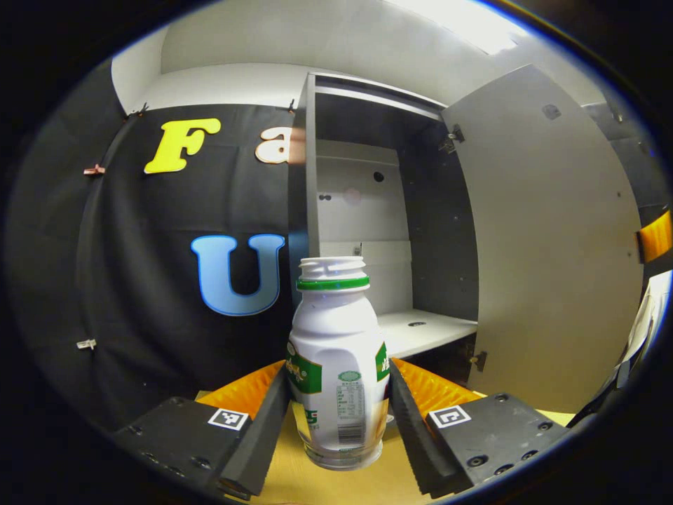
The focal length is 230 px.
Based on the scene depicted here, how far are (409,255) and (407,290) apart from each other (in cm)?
7.5

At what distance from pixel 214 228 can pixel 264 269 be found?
163mm

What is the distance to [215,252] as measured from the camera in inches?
18.06

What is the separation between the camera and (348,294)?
0.107m

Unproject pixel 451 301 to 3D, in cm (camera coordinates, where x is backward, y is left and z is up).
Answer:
(-31.2, -18.0, -8.6)

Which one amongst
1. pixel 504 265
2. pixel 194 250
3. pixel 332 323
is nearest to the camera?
pixel 332 323

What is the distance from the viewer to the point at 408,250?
413mm

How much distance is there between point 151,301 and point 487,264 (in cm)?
67.3

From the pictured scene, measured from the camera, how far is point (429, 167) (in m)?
0.340

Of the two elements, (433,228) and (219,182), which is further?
(219,182)

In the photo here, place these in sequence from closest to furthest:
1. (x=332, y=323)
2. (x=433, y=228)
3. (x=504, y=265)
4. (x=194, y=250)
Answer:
(x=332, y=323)
(x=504, y=265)
(x=433, y=228)
(x=194, y=250)

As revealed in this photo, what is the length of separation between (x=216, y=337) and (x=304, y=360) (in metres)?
0.471

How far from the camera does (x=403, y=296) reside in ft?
1.337

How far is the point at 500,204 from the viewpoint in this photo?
20.4cm

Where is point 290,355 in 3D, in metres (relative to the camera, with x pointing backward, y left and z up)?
(-0.108, 0.025, -0.063)

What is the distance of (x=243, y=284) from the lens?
0.474 metres

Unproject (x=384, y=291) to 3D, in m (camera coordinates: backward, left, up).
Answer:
(-0.397, -0.088, -0.081)

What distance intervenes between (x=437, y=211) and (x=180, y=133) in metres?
0.689

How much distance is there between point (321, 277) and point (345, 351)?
0.043m

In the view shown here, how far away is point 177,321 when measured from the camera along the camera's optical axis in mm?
419

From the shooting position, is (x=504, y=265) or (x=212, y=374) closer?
(x=504, y=265)

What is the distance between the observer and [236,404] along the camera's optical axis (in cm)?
7.6
